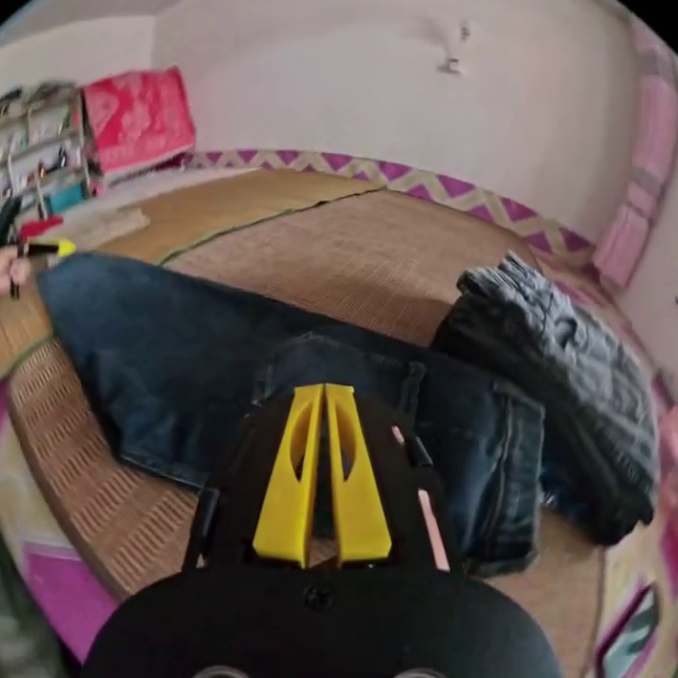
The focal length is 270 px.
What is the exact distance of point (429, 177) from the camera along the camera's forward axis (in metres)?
1.586

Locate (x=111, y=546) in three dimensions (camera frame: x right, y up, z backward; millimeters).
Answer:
(-254, -212, -173)

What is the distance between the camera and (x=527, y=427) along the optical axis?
0.258m

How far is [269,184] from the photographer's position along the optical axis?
1.388 meters

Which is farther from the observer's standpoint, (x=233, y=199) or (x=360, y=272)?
(x=233, y=199)

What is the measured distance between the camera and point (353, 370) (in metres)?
0.363

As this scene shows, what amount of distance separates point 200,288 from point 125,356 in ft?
0.680

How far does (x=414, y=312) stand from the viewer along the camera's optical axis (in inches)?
21.75

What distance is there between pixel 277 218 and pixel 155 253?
1.409 ft

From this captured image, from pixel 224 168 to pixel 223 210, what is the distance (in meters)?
1.480

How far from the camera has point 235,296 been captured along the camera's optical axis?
1.598ft

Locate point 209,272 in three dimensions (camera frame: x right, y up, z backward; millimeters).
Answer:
(-290, 161, -578)

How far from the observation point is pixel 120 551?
0.173m

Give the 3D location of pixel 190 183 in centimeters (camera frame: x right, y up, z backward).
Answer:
(-93.2, 105.2, -149.0)

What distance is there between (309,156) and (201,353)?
202.0 centimetres

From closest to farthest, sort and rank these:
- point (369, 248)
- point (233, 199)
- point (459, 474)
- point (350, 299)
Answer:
point (459, 474) < point (350, 299) < point (369, 248) < point (233, 199)

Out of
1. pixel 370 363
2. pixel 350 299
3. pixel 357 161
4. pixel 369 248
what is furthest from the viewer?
pixel 357 161

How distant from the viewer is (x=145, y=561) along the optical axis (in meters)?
0.174

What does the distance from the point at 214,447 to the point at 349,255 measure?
598 millimetres

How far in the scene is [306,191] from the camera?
4.188ft

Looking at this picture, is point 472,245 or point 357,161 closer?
point 472,245

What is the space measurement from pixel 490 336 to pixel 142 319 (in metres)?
0.559

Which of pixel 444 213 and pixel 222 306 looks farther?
pixel 444 213
